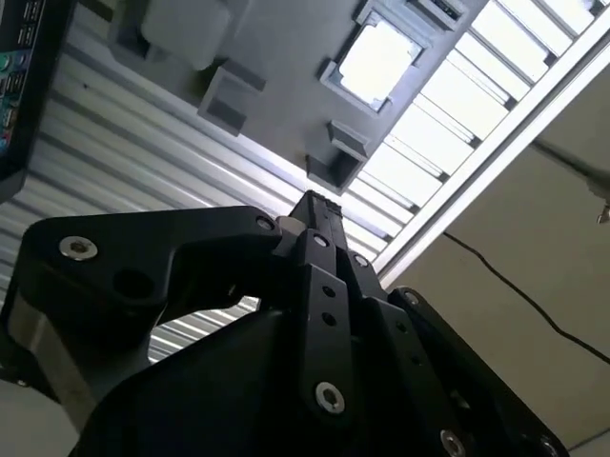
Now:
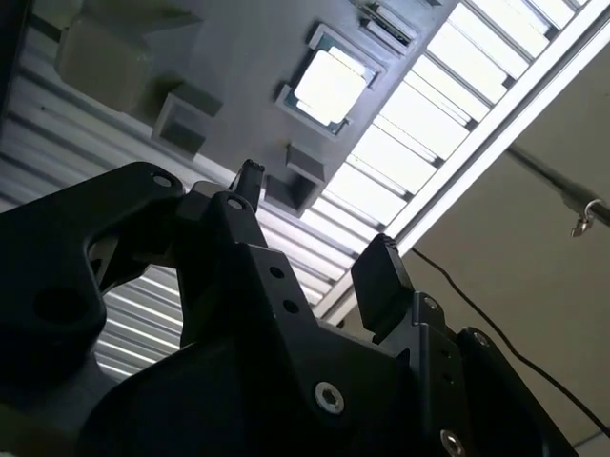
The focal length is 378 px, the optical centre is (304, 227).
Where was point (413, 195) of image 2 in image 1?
[448, 176]
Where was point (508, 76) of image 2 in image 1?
[550, 53]
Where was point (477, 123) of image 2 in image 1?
[517, 102]
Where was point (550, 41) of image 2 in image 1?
[595, 17]
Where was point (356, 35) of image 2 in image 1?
[403, 11]
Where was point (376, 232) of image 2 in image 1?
[410, 215]
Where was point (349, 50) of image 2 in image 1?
[396, 26]
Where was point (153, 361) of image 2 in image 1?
[181, 347]
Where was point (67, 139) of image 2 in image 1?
[107, 118]
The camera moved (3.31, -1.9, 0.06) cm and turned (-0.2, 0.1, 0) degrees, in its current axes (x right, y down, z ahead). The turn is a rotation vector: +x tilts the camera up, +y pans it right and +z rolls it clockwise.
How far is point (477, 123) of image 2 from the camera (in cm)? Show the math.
Same point in image 1: (517, 102)
Lens distortion: small
Without the rotation = (517, 102) rotated by (0.2, -0.1, 0) degrees = (516, 101)
Shift in x = 516 − 477 = 39 px
Pixels from centre = 516 − 304 = 212 px
Depth = (focal length × move right − pixels from centre × move ahead) / shift = (378 × 3.31 − 212 × 0.06) / 39 = (1251.18 − 12.72) / 39 = 1238.46 / 39 = 31.8 cm
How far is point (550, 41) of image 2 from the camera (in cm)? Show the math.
Same point in image 1: (595, 17)
Lens distortion: small
Without the rotation = (595, 17) rotated by (0.2, -0.1, 0) degrees = (595, 16)
Shift in x = 595 − 550 = 45 px
Pixels from centre = 595 − 304 = 291 px
Depth = (focal length × move right − pixels from centre × move ahead) / shift = (378 × 3.31 − 291 × 0.06) / 45 = (1251.18 − 17.46) / 45 = 1233.72 / 45 = 27.4 cm
